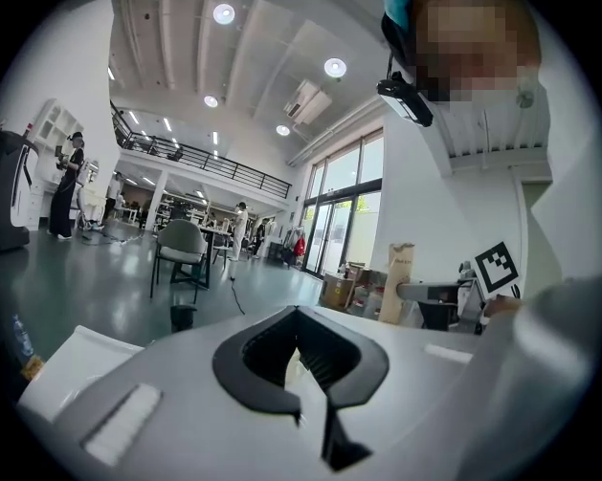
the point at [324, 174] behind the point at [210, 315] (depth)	4.0m
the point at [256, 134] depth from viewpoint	5.6m
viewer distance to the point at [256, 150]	5.8m
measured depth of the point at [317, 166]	5.9m
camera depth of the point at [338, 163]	4.7m
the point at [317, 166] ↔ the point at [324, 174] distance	1.1m
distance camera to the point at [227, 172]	5.1m
